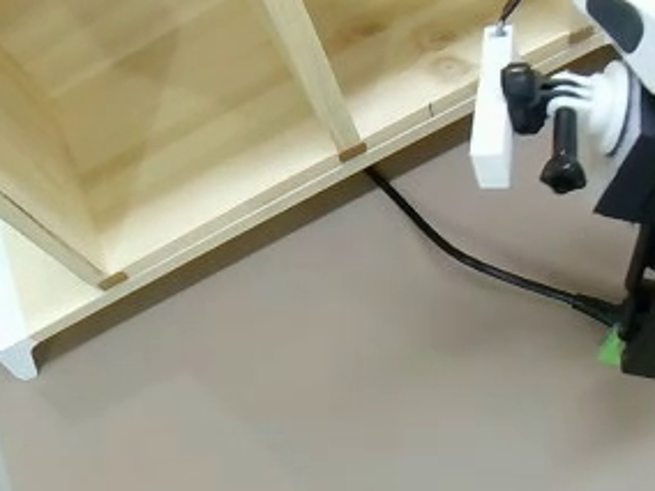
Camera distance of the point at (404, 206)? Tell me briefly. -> Somewhere near 61.0 cm.
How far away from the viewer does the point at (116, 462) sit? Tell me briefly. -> Somewhere near 58.7 cm.
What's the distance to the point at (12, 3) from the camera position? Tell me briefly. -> 56.9 cm or so.
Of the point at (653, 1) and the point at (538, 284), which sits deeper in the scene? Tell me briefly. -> The point at (538, 284), I'd say.
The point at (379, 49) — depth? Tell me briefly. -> It's roughly 59.3 cm from the lens.
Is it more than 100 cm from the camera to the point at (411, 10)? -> No
